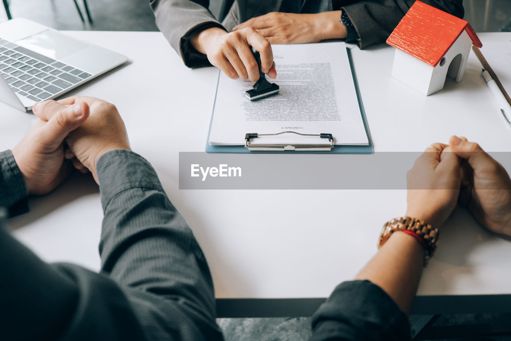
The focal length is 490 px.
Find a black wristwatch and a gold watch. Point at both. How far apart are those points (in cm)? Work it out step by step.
Black wristwatch: at (348, 28), depth ≈ 86.1 cm
Gold watch: at (415, 231), depth ≈ 53.5 cm
Offset across the image ≈ 31.5 cm
Depth offset = 86.1 − 53.5 = 32.6 cm
Total distance = √(offset across the image² + depth offset²) = √(31.5² + 32.6²) = 45.3 cm
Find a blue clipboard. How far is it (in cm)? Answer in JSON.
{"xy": [333, 150], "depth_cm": 65.6}
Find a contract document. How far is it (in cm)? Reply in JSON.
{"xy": [295, 102], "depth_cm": 72.7}
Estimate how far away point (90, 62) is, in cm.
82.3
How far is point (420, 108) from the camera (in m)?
0.725
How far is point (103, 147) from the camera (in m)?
0.610
